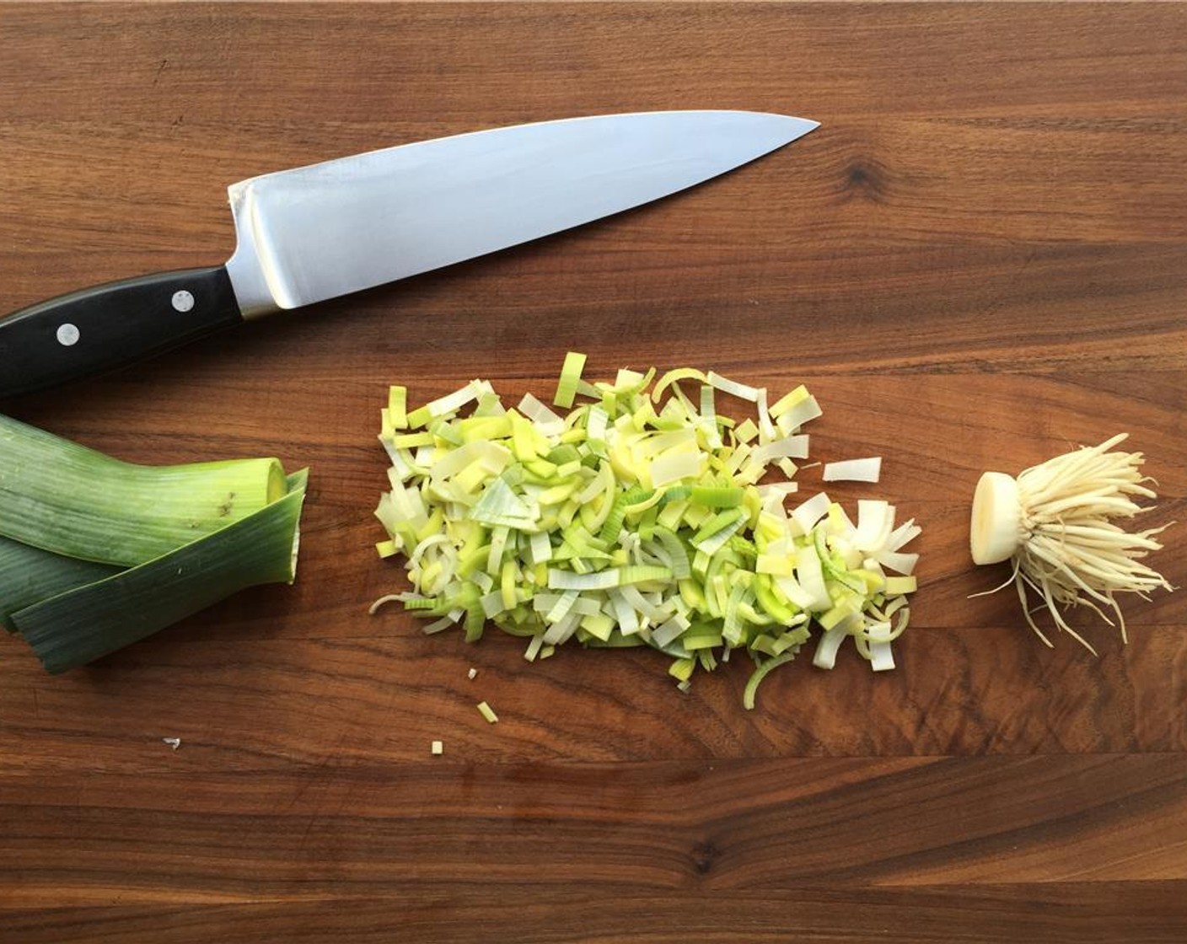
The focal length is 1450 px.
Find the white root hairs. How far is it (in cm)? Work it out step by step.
Pixel: (1084, 536)
Opposite edges: (1072, 635), (1098, 446)
Apparent span = √((1098 - 1072)² + (635 - 446)²) = 191 px
Real span ≈ 6.4 cm
Depth = focal length × real span / apparent span = 1450 × 6.4 / 191 = 48.6 cm
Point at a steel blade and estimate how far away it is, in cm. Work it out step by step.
Pixel: (469, 196)
Opposite edges: (232, 258), (816, 125)
Apparent span = √((816 - 232)² + (258 - 125)²) = 599 px
Real span ≈ 20.0 cm
Depth = focal length × real span / apparent span = 1450 × 20.0 / 599 = 48.4 cm
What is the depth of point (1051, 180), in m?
0.504
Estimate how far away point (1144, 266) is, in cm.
50.5
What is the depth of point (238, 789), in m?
0.497
